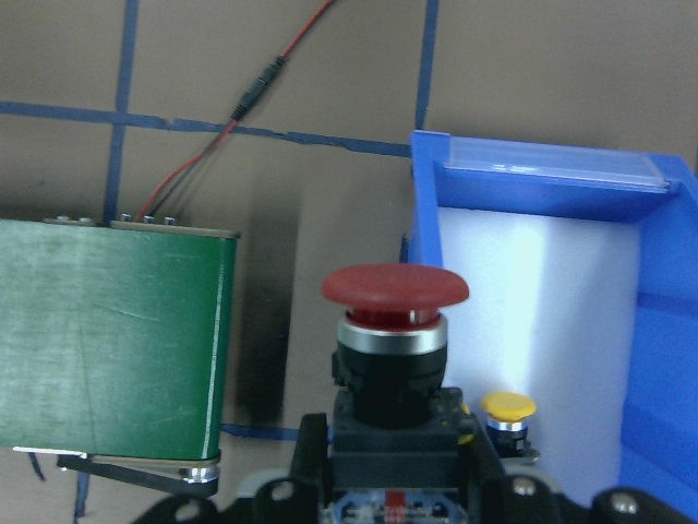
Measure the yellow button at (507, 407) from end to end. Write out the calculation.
Physical size ≈ 3.8 cm
Endpoints: (482, 407), (536, 407)
Size in pixels = 536 - 482 = 54 px
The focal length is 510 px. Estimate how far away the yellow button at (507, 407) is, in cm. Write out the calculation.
Distance = focal length · physical size / size in pixels = 510 · 3.8 / 54 = 35.9 cm
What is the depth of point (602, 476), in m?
0.393
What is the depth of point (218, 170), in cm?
40.5
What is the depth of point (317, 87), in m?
0.406
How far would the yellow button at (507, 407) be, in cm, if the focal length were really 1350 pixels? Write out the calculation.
Distance = focal length · physical size / size in pixels = 1350 · 3.8 / 54 = 95.0 cm
